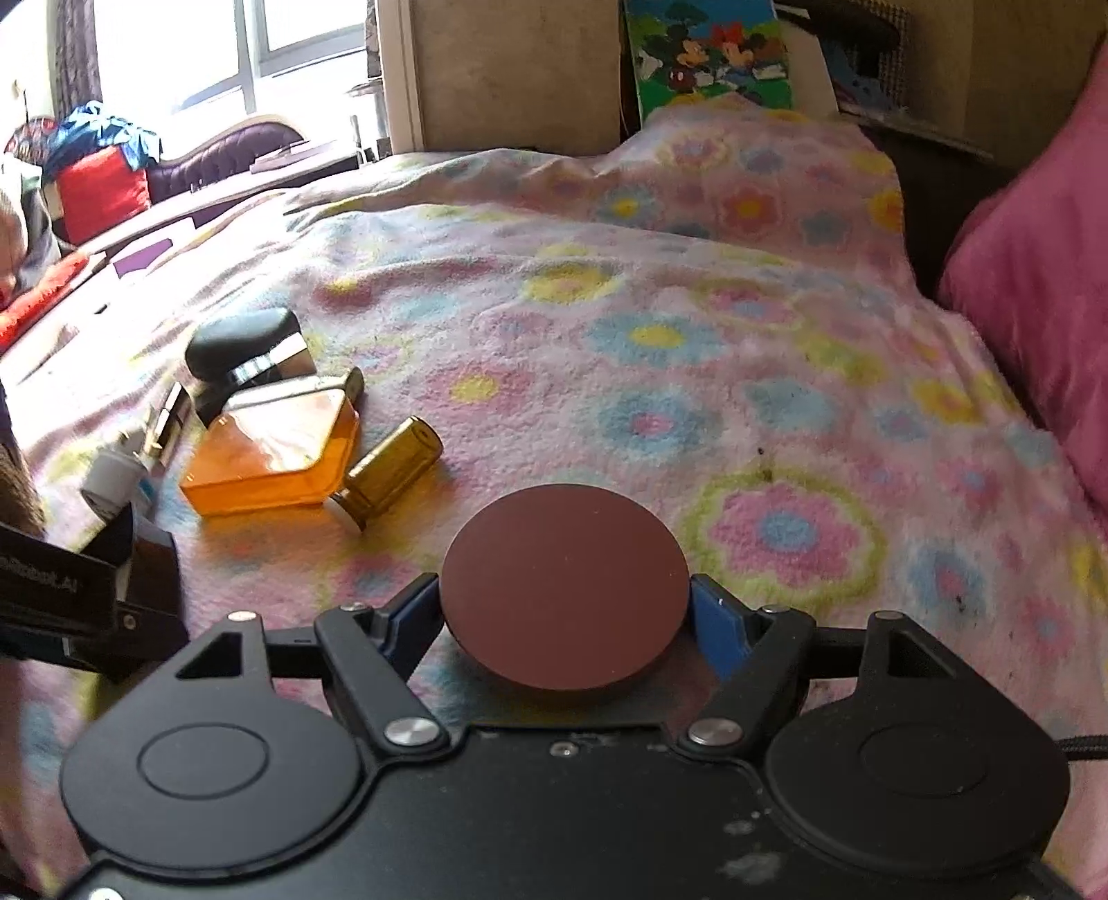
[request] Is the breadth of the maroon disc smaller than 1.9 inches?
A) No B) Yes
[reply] A
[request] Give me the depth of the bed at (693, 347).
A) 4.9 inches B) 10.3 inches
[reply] B
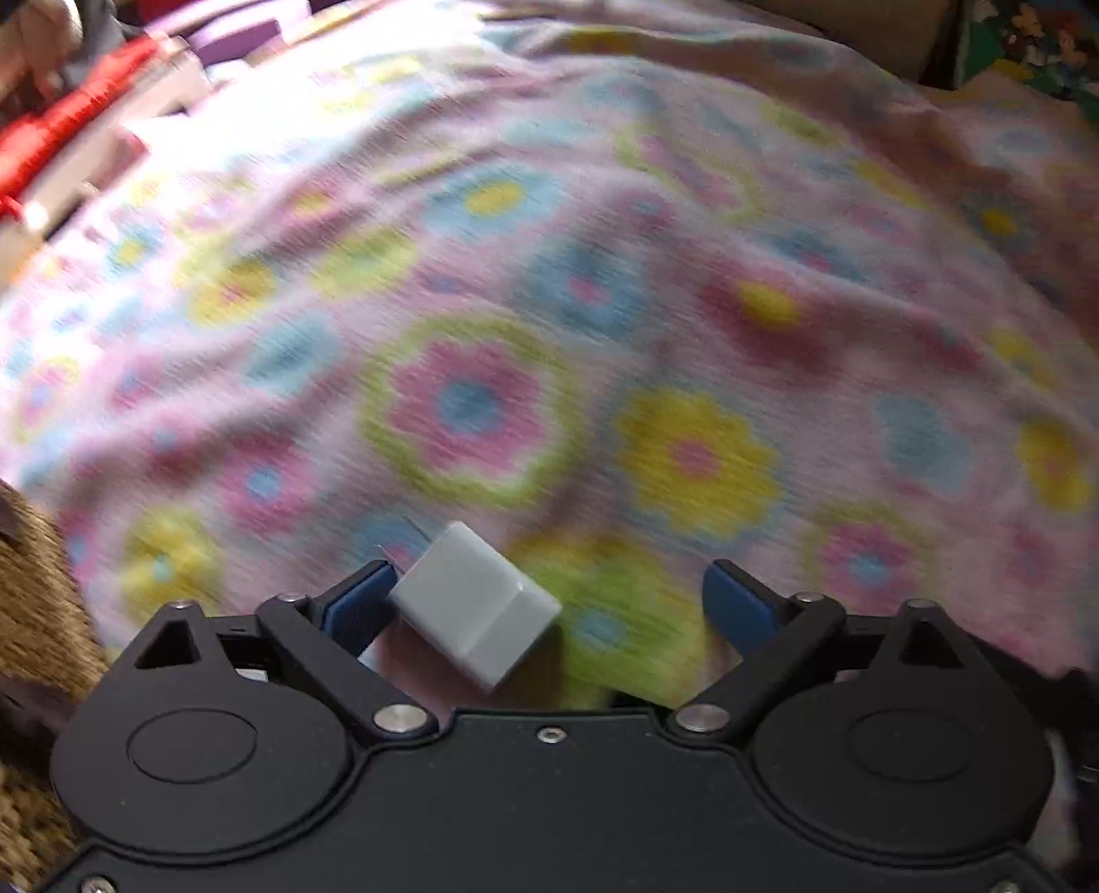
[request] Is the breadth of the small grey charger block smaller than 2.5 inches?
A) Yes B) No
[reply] A
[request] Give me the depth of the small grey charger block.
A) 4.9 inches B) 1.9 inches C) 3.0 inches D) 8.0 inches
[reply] A
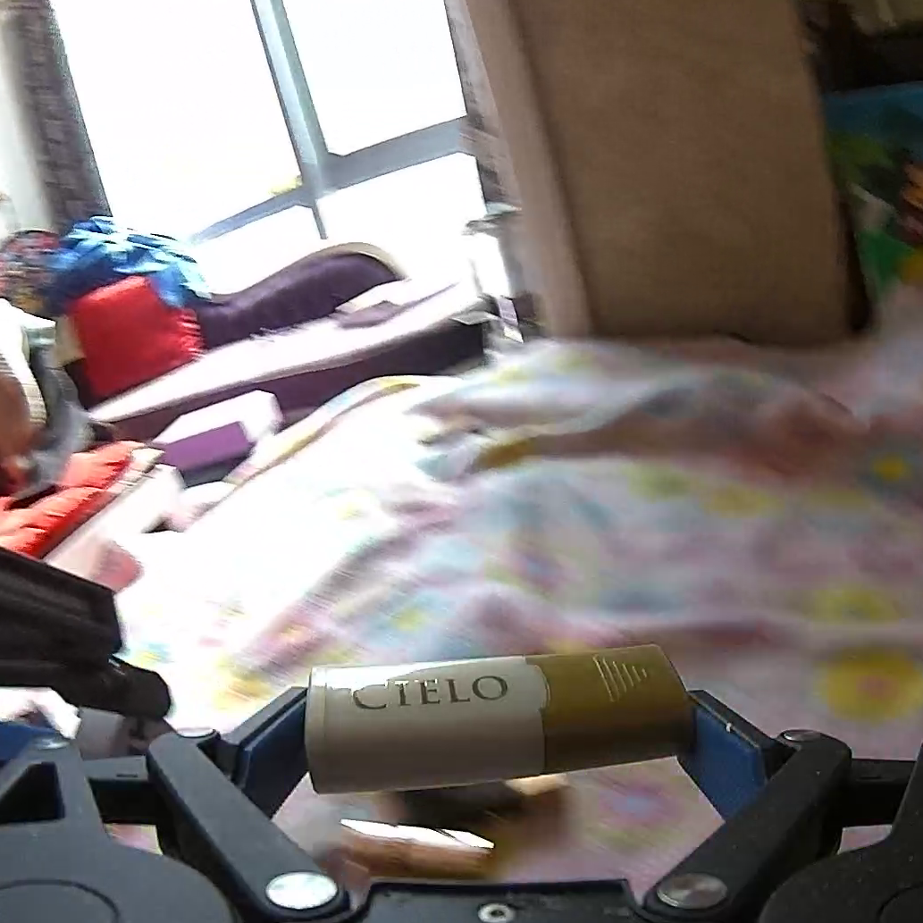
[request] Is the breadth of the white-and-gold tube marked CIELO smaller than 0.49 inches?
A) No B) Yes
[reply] A
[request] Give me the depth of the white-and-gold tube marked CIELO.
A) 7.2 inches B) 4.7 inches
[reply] B
